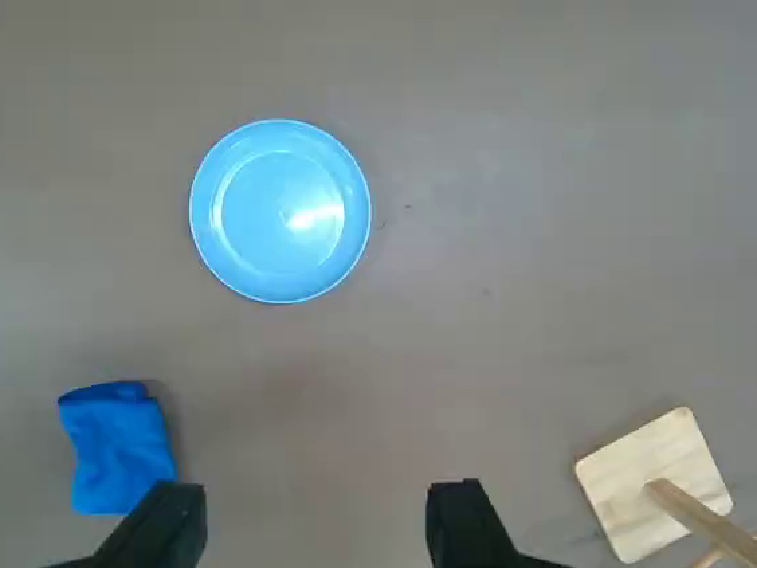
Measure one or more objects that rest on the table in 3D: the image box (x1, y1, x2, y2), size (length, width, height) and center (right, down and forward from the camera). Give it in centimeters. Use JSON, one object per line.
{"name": "blue cloth", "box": [58, 381, 177, 514], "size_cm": [14.0, 10.7, 5.6], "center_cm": [-28.9, 18.0, 56.4]}
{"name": "blue plate", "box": [189, 120, 372, 303], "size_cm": [19.3, 19.2, 1.9], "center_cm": [-10.8, -7.9, 58.3]}

